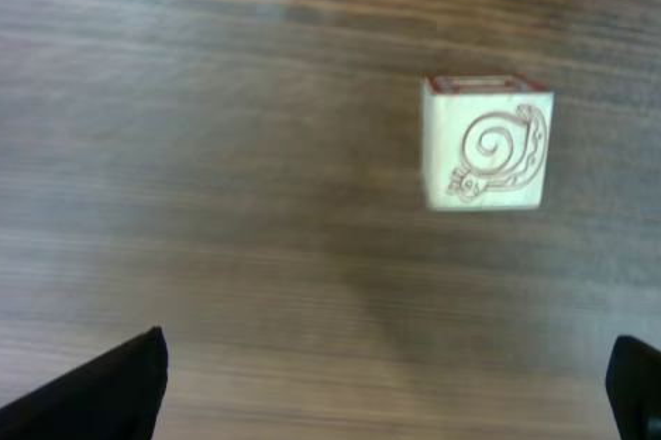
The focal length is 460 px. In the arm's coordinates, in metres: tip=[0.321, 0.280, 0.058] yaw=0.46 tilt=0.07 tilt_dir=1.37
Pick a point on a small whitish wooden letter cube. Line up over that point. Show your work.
Small whitish wooden letter cube: at (486, 113)
Spot straight below the gripper: (379, 222)
Offset right in the image ≈ 0.026 m
Offset up in the image ≈ 0.044 m
Image right, in the arm's axes = (cos(yaw), sin(yaw)) = (cos(0.46), sin(0.46)) = (0.896, 0.444)
Image up, in the arm's axes = (-sin(yaw), cos(yaw)) = (-0.444, 0.896)
Move = offset right × image right + offset up × image up = 0.026 × (0.896, 0.444) + 0.044 × (-0.444, 0.896) = (0.004, 0.051) m
Goal = tip + move = (0.321, 0.280) + (0.004, 0.051) = (0.325, 0.331) m
Distance to move = √(0.004² + 0.051²) = 0.051 m
Already lined up (within 0.02 m)? 0.051 ≥ 0.02, so no
